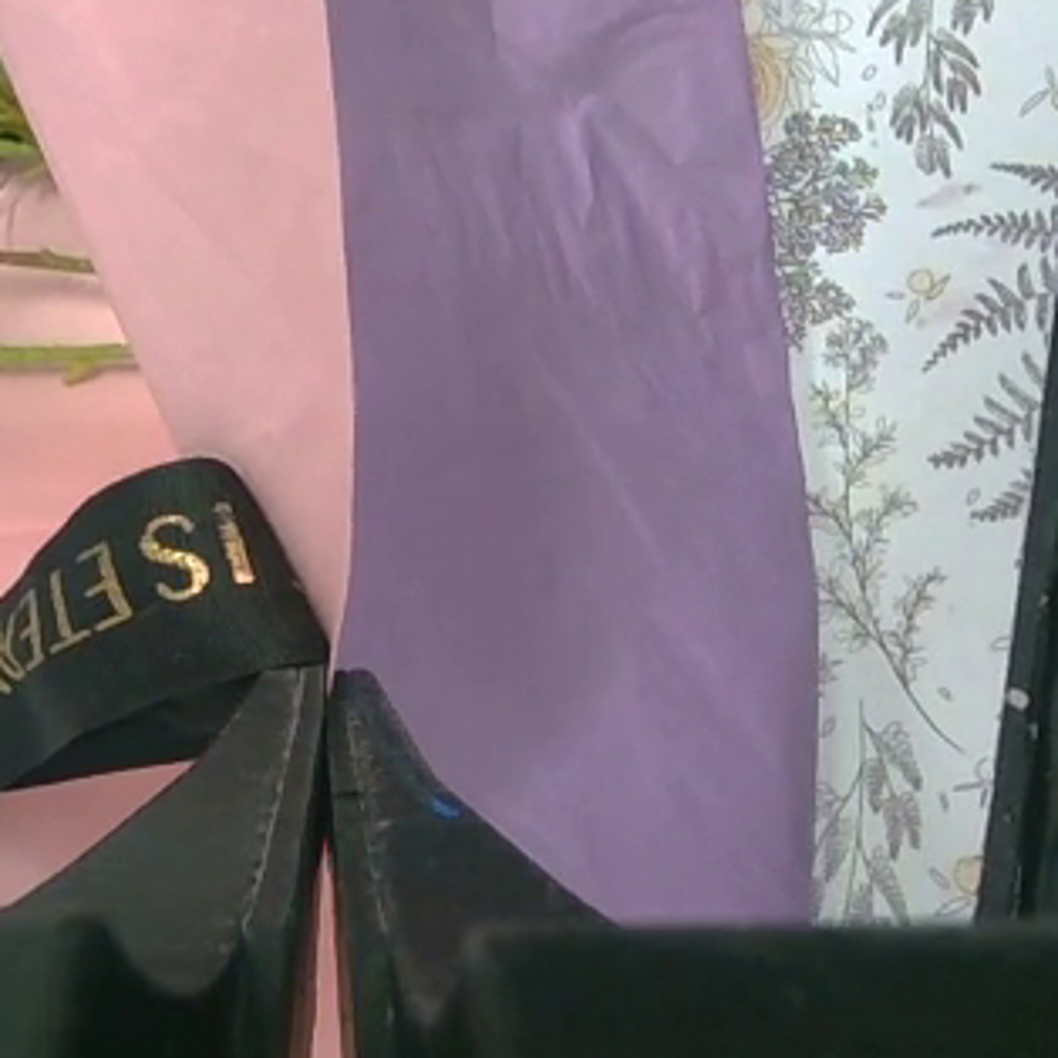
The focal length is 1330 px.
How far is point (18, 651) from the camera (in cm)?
16.1
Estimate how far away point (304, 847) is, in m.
0.095
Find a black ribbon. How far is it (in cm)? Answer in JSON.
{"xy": [143, 621], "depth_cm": 14.4}
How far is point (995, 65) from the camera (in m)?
0.407
